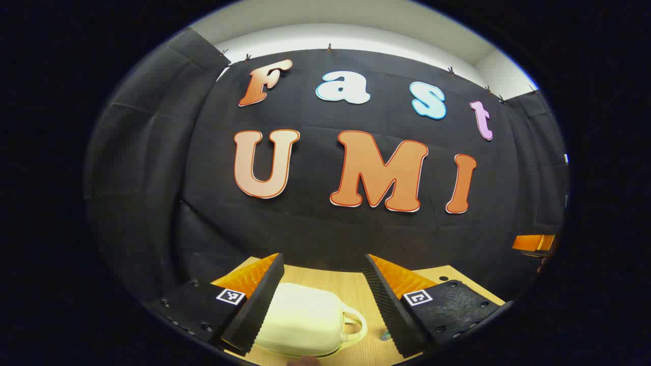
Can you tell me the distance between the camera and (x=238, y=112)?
67.0cm

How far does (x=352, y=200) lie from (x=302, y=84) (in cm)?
68.0

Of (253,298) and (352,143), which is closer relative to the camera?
(253,298)

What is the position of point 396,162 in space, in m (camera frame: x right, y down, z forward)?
(0.304, -0.110, 0.639)

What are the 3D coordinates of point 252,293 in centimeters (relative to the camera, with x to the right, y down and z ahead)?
(-4.5, 7.6, 7.3)

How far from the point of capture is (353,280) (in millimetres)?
668

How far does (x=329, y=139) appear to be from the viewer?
0.658 meters

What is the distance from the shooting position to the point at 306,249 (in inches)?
26.97

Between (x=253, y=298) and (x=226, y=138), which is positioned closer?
(x=253, y=298)

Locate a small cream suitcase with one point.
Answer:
(305, 323)

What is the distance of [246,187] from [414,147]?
2.552 feet

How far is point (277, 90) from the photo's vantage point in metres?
0.664

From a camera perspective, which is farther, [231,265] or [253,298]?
[231,265]

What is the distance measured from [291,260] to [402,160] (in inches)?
28.58

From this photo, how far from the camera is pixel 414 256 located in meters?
0.647

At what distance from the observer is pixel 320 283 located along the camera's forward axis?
2.067 ft

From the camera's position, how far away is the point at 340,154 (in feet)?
2.155

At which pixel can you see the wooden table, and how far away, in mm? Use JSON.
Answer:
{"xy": [351, 284], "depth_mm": 629}

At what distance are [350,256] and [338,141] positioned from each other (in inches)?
23.06
